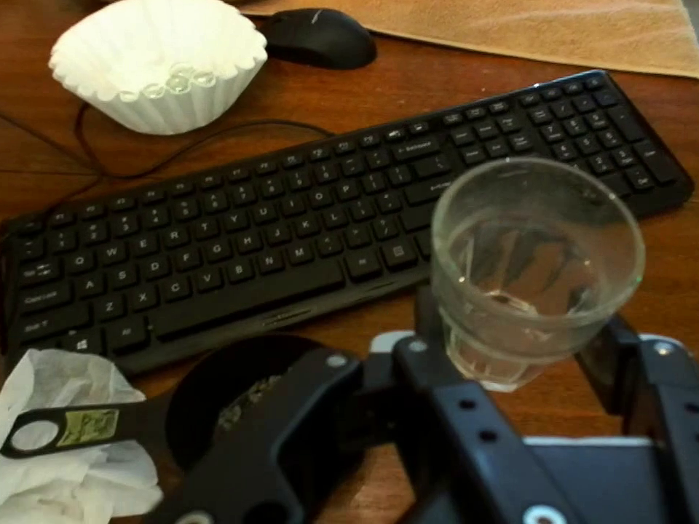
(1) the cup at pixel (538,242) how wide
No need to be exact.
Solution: Around 0.06 m
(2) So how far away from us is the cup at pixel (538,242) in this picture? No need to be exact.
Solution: Around 0.16 m
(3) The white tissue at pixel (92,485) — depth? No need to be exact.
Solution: Around 0.26 m
